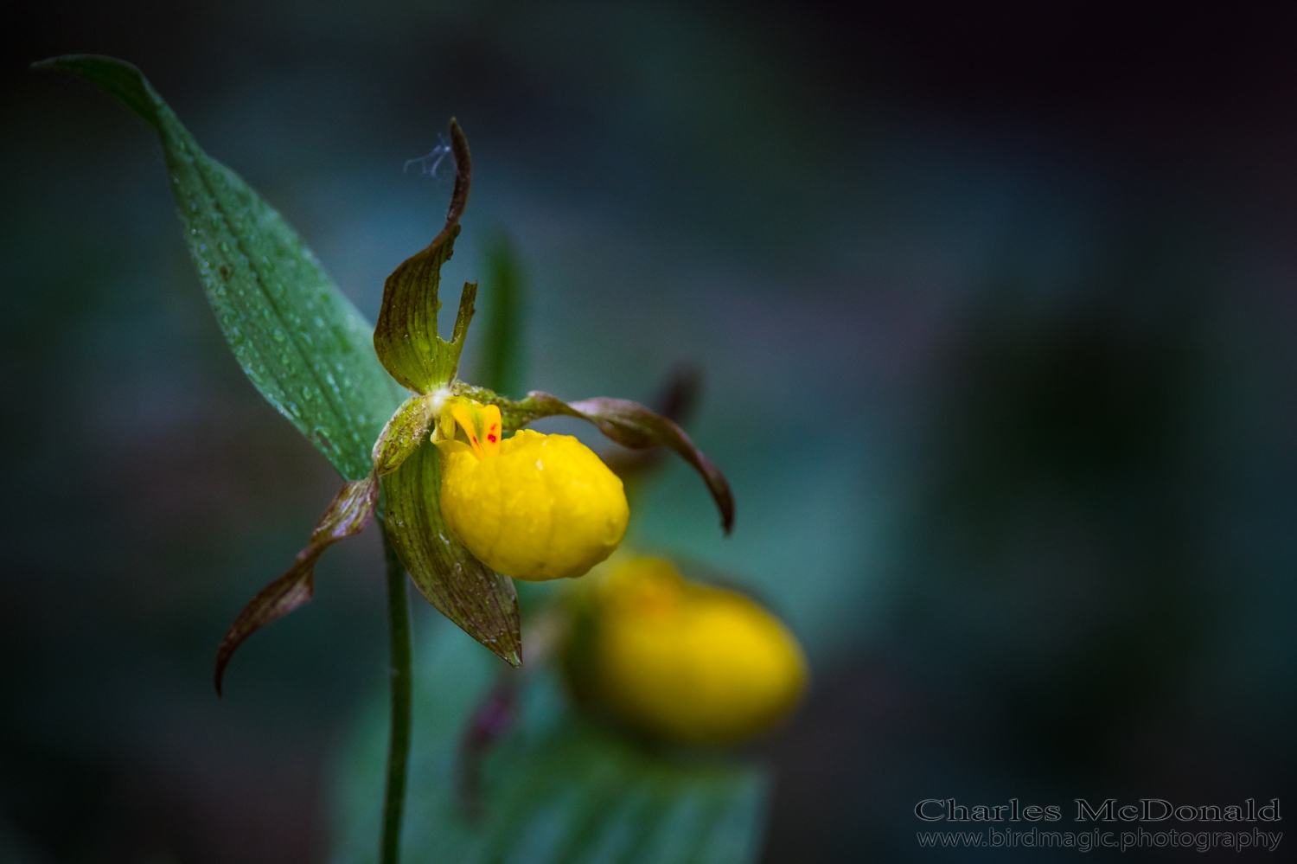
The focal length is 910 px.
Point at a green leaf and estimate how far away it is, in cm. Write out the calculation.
Position in the image: (265, 288)
Edge pixels: (90, 54), (370, 467)
Span in pixels = √((370 − 90)² + (467 − 54)²) = 499 px
Actual span ≈ 6.7 cm
Distance = focal length × actual span / span in pixels = 910 × 6.7 / 499 = 12.2 cm
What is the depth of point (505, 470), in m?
0.119
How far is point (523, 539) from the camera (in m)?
0.115
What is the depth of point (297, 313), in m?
0.125
